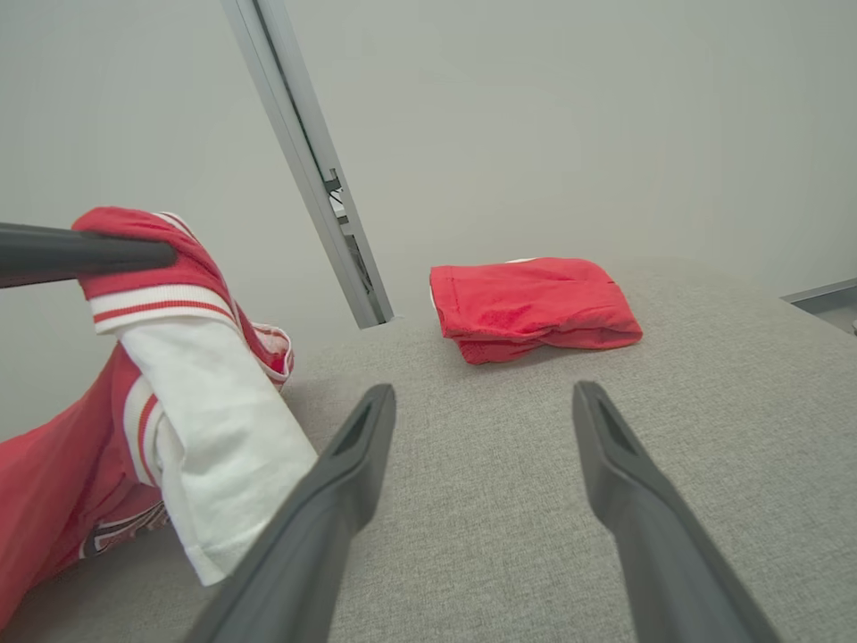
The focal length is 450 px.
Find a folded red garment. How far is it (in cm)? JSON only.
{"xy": [533, 308], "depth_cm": 33.6}
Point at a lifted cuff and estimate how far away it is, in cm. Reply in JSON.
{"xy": [162, 295], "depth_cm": 18.1}
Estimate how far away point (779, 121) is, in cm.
73.8
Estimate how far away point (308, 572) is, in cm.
6.3
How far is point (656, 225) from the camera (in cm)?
80.2
